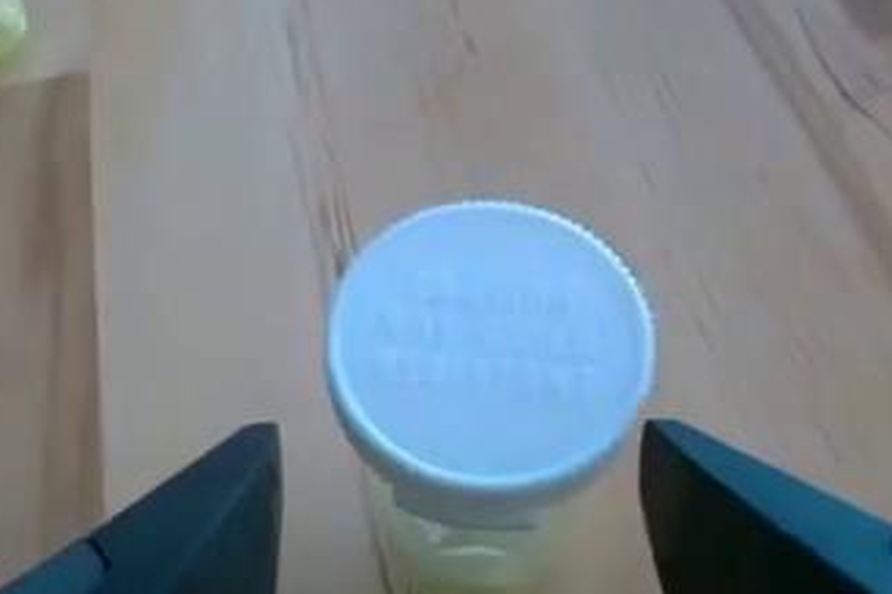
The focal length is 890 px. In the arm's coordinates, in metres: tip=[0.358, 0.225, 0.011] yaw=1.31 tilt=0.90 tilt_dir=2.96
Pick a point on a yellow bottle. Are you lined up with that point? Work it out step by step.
Yellow bottle: pixel (488, 403)
Spot straight below the gripper: (481, 457)
Offset right in the image ≈ 0.001 m
Offset up in the image ≈ -0.012 m (measured in the arm's xy plane; from this camera angle, the point appears above the landing spot)
Image right, in the arm's axes = (cos(yaw), sin(yaw)) = (cos(1.31), sin(1.31)) = (0.258, 0.966)
Image up, in the arm's axes = (-sin(yaw), cos(yaw)) = (-0.966, 0.258)
Move = offset right * image right + offset up * image up = 0.001 * (0.258, 0.966) + (-0.012) * (-0.966, 0.258) = (0.012, -0.002) m
New position = tip + move = (0.358, 0.225) + (0.012, -0.002) = (0.370, 0.223) m
Distance to move = sqrt(0.012^2 + (-0.002)^2) = 0.012 m
Lined up (within 0.02 m)? 0.012 < 0.02, so yes
